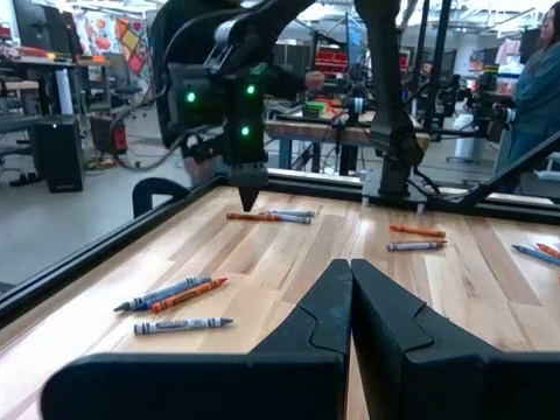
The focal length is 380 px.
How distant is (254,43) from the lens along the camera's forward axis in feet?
1.660

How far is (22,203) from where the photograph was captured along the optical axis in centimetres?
324.6

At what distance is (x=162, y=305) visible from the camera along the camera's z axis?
410mm

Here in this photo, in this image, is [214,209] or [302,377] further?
[214,209]

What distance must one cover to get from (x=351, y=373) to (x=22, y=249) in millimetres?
2723

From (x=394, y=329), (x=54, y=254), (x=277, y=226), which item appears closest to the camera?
(x=394, y=329)

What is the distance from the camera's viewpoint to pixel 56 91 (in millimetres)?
4331

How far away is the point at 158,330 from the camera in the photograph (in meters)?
0.375

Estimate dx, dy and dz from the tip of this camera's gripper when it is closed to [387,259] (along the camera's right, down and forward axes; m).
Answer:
(0.133, 0.051, 0.417)

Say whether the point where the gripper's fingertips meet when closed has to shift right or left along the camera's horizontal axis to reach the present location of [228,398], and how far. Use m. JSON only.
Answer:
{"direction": "left", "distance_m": 0.026}

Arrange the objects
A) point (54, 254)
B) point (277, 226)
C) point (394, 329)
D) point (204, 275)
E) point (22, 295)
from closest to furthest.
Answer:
point (394, 329) → point (22, 295) → point (204, 275) → point (277, 226) → point (54, 254)

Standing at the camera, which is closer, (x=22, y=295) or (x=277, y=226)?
(x=22, y=295)

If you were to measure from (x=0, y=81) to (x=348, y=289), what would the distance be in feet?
13.699

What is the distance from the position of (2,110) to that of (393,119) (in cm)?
404.2

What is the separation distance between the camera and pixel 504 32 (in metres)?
3.368

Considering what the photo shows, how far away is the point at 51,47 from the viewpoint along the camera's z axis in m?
4.357

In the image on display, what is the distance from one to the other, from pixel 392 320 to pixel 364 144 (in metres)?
1.777

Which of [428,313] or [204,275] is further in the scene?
[204,275]

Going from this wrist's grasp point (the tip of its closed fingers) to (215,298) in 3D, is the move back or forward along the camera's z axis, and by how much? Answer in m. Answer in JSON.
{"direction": "forward", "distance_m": 0.324}

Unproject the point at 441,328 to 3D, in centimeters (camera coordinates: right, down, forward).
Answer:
(2.8, 2.1, 6.3)

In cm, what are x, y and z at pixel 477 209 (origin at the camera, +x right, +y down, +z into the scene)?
(38.7, -0.1, 70.3)

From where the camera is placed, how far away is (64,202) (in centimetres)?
330.0

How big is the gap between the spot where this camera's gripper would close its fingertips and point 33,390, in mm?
316

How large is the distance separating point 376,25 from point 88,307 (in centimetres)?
56.5

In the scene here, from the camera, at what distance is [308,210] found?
0.706 m

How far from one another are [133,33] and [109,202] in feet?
8.599

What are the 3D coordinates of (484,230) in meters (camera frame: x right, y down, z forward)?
(0.364, 0.036, 0.636)
